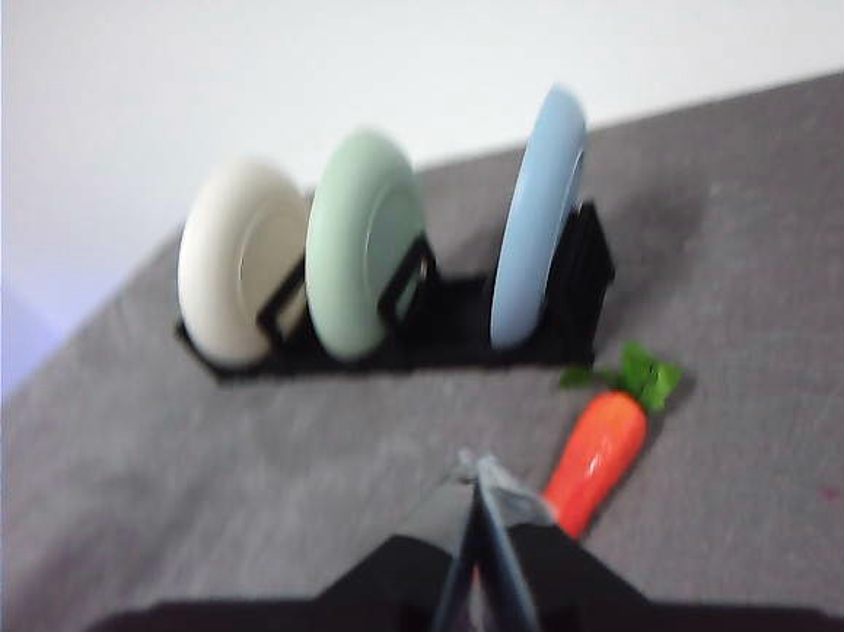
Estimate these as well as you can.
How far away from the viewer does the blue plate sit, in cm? I'd estimate 40.0cm.
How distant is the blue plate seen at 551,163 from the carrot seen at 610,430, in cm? approx 16.8cm
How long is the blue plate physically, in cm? It's 17.6cm long.
